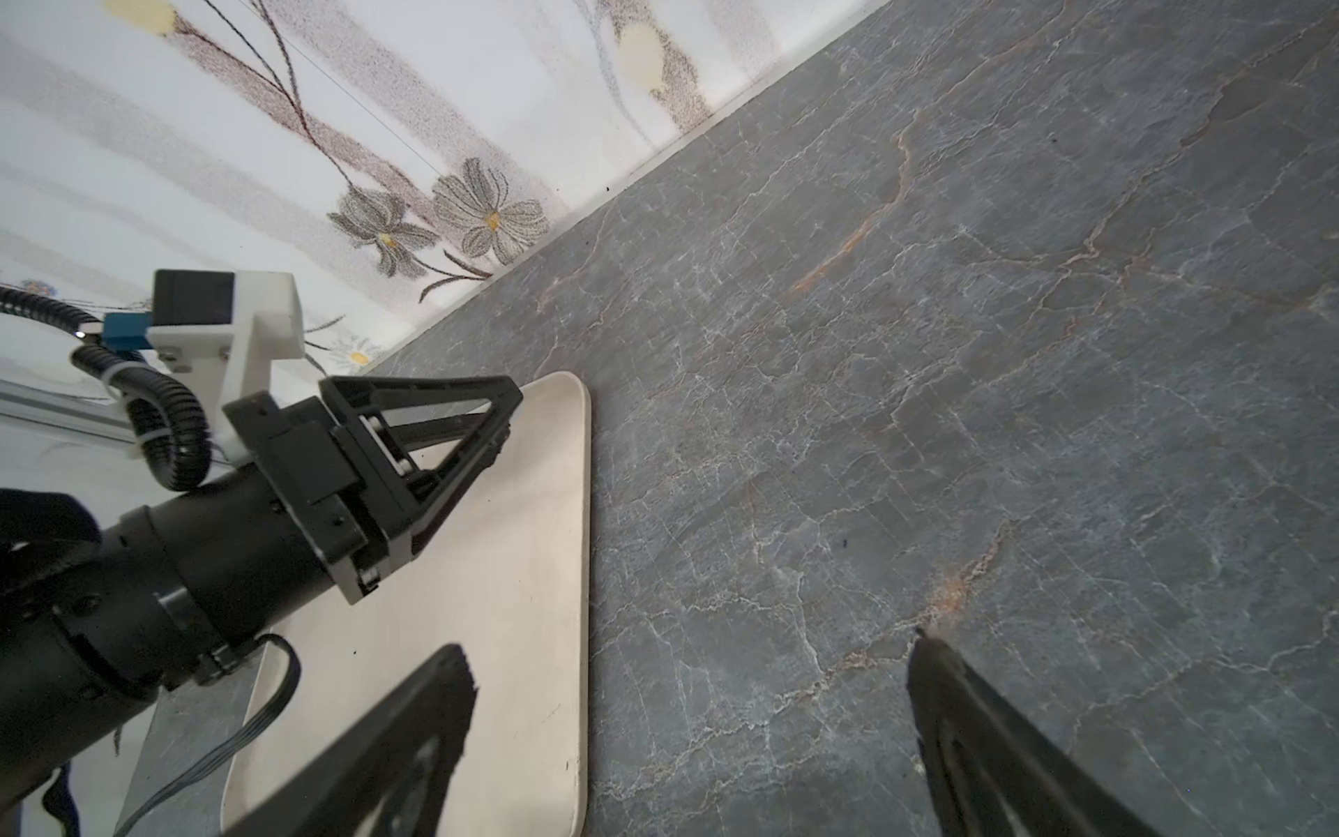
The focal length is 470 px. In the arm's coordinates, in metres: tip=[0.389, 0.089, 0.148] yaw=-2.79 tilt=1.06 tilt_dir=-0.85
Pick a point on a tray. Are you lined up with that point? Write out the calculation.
Tray: pixel (520, 578)
Where the gripper would land, going straight down: (863, 667)
Error right in the picture ≈ -0.209 m
Error up in the picture ≈ 0.050 m
Picture right, in the arm's axes = (cos(yaw), sin(yaw)) = (cos(-2.79), sin(-2.79)) = (-0.939, -0.344)
Picture up, in the arm's axes = (-sin(yaw), cos(yaw)) = (0.344, -0.939)
Move = error right × picture right + error up × picture up = -0.209 × (-0.939, -0.344) + 0.050 × (0.344, -0.939) = (0.213, 0.025) m
Target = tip + move = (0.389, 0.089) + (0.213, 0.025) = (0.602, 0.114) m
Distance to move = √(0.213² + 0.025²) = 0.214 m
Lined up (within 0.02 m)? 0.214 ≥ 0.02, so no
